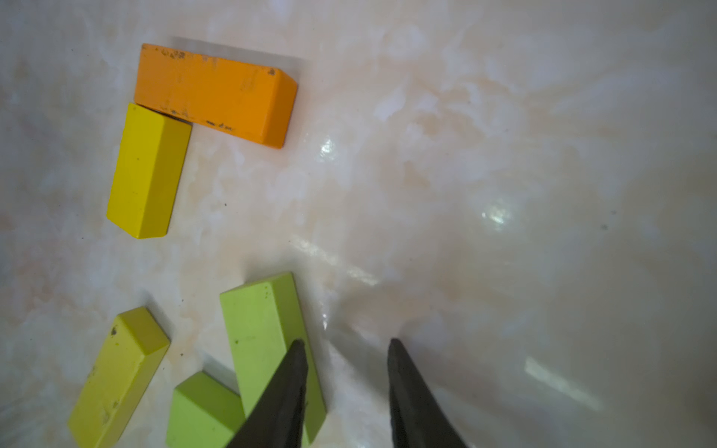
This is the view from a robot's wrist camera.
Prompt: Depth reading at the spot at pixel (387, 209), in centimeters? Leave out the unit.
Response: 9.8

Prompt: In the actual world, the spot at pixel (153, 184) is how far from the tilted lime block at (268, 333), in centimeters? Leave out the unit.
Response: 9.2

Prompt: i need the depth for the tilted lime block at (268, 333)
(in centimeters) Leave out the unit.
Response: 9.7

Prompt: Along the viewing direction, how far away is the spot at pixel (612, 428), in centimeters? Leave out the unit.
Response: 7.5

